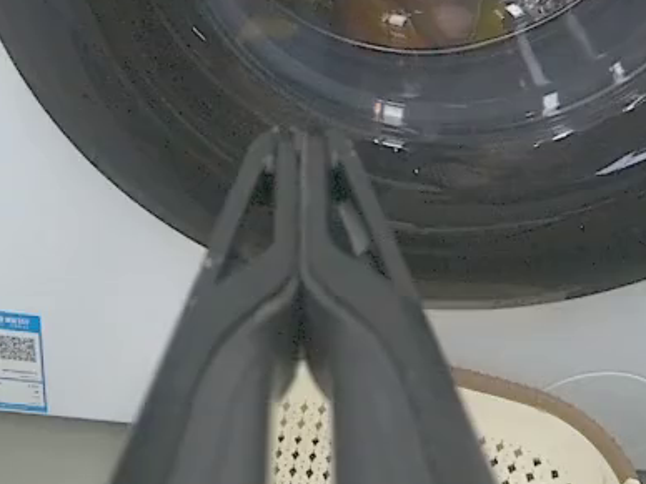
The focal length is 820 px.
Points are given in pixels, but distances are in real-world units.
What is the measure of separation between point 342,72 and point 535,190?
0.131m

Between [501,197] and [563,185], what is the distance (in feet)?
0.113

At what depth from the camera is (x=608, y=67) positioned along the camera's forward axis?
466 millimetres

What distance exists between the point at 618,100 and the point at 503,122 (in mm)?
66

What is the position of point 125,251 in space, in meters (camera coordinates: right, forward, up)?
(-0.131, 0.545, -0.006)

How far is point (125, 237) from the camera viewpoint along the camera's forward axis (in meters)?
0.537

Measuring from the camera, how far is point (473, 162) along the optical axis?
464mm

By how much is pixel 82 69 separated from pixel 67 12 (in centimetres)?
3.2

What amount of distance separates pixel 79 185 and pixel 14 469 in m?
0.269

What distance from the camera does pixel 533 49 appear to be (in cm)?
47.2

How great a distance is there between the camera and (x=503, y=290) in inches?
19.47

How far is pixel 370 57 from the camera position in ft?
1.579

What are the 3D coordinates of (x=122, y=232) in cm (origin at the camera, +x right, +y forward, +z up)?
(-13.1, 53.4, 0.7)

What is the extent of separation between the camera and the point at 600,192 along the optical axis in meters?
0.456

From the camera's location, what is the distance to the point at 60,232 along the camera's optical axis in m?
0.535

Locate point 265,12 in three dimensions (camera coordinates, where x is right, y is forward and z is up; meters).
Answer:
(-0.035, 0.460, 0.132)

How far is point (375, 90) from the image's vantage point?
0.490m
